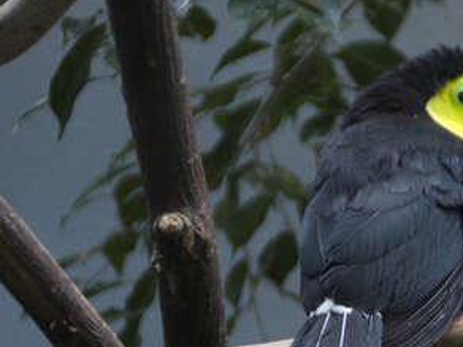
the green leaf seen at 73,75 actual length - 0.090 meters.
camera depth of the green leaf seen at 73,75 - 1.088 meters.
